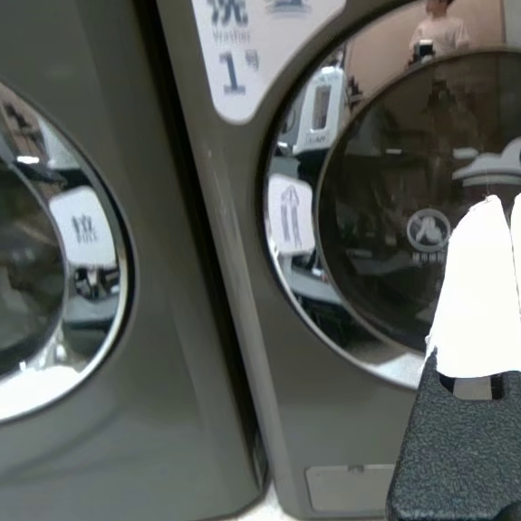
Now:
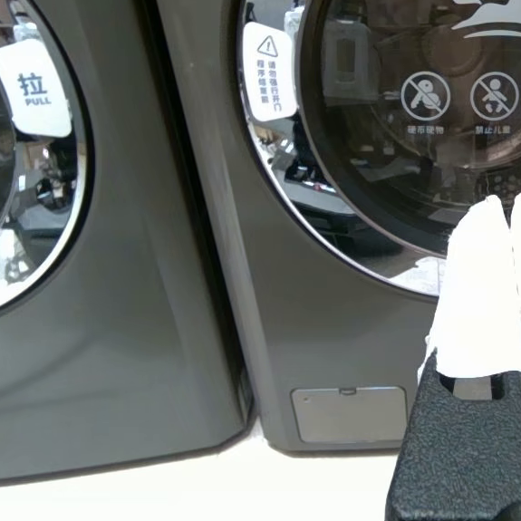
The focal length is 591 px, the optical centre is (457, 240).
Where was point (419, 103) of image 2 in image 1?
[423, 236]
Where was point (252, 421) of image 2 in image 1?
[267, 487]
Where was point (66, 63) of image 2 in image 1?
[114, 209]
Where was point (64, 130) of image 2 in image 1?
[110, 261]
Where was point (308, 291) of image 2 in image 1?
[321, 387]
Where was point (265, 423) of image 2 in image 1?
[279, 493]
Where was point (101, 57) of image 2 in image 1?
[143, 198]
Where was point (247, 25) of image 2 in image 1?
[272, 178]
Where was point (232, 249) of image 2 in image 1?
[254, 352]
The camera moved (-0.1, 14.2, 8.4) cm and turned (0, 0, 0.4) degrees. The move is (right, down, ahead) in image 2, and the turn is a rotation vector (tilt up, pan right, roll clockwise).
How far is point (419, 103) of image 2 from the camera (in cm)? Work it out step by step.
Match in image 1: (423, 236)
Lens distortion: small
With the camera's turn undone = (423, 236) rotated by (0, 0, -0.4) degrees = (423, 236)
Disparity in y = 236 - 103 = 133 px
Pixels from centre = 236 - 240 = -4 px
Depth = (focal length * move down - pixels from centre * move ahead) / disparity = (591 * 14.2 - (-4) * 8.4) / 133 = (8392.2 - (-33.6)) / 133 = 8425.8 / 133 = 63.4 cm
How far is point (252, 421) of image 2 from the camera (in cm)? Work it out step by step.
Match in image 1: (267, 487)
Lens distortion: small
With the camera's turn undone = (267, 487) rotated by (0, 0, -0.4) degrees = (269, 488)
Disparity in y = 488 - 421 = 67 px
Pixels from centre = 488 - 240 = 248 px
Depth = (focal length * move down - pixels from centre * move ahead) / disparity = (591 * 14.2 - 248 * 8.4) / 67 = (8392.2 - 2083.2) / 67 = 6309 / 67 = 94.2 cm
